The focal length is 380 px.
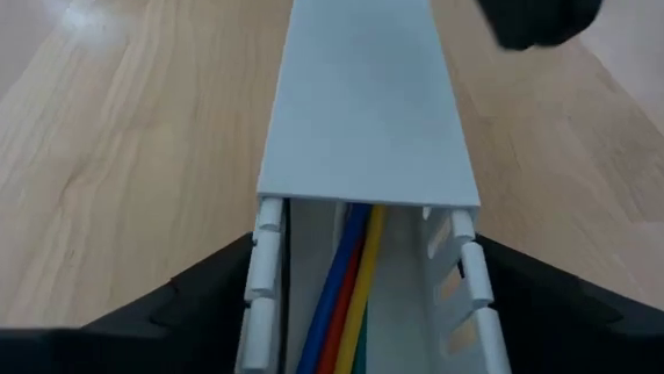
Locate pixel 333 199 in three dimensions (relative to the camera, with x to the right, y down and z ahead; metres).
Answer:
(0.000, 0.003, 0.088)

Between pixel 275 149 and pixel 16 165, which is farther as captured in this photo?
pixel 16 165

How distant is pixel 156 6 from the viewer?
22.1 centimetres

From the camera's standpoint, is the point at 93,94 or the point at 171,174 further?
the point at 93,94

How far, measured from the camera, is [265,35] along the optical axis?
20.9 cm

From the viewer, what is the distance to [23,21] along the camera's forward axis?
203 mm

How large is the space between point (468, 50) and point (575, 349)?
18.5 centimetres

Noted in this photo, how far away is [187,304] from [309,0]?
0.115 m

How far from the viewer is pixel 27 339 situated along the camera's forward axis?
0.035 metres

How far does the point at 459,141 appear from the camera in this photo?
3.96 inches

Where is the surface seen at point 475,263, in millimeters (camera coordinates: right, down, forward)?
(32, 17, 84)

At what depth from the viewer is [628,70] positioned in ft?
0.684

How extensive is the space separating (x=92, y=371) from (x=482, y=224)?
0.415 ft

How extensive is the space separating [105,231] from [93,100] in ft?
0.244

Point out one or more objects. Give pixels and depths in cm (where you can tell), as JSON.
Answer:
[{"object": "cables", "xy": [347, 285]}, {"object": "long white slotted duct", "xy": [363, 122], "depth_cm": 10.2}]

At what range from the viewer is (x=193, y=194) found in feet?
0.456

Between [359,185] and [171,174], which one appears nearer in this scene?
[359,185]

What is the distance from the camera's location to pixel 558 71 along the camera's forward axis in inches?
8.04
